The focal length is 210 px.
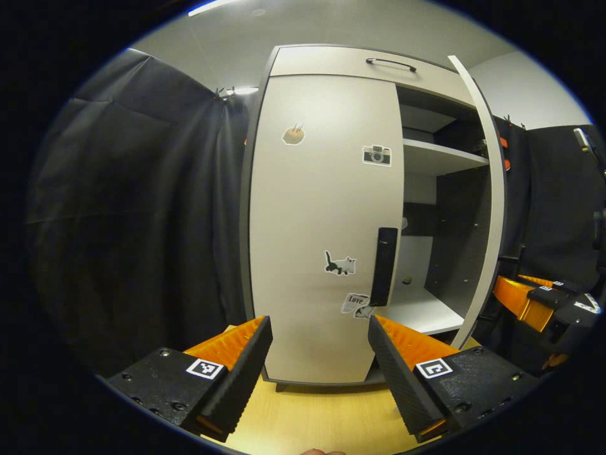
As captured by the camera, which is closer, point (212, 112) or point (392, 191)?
point (392, 191)

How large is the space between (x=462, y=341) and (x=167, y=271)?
0.997 meters

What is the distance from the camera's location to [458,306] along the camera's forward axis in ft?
1.264

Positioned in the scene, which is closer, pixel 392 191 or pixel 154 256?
pixel 392 191

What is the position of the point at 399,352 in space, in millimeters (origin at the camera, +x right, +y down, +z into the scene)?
(51, 78, 81)

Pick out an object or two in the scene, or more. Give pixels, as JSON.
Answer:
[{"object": "shoe cabinet", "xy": [320, 62]}, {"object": "wooden desk", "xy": [320, 417]}]

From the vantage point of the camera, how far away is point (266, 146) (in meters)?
0.307

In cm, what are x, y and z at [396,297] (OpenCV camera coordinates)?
(28.5, 24.9, 54.3)

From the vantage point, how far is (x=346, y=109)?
28.9 centimetres

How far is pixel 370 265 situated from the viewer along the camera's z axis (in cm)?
31.6

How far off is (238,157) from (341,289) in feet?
2.987

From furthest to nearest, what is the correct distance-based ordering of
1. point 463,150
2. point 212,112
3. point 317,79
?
point 212,112 > point 463,150 > point 317,79

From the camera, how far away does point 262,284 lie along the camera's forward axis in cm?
33.6

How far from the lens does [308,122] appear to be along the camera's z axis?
0.297 meters

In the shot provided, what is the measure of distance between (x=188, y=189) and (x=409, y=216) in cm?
86.4

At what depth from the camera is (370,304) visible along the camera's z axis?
0.958 feet

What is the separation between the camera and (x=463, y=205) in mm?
411

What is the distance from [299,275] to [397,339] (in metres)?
0.240
